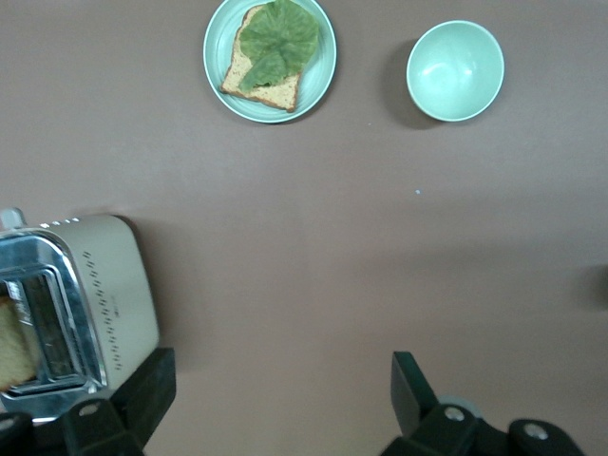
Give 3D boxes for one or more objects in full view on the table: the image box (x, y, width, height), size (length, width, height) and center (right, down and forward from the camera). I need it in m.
- mint green bowl: [407, 20, 97, 102], [0.131, 0.131, 0.047], [0.217, -0.227, 0.543] m

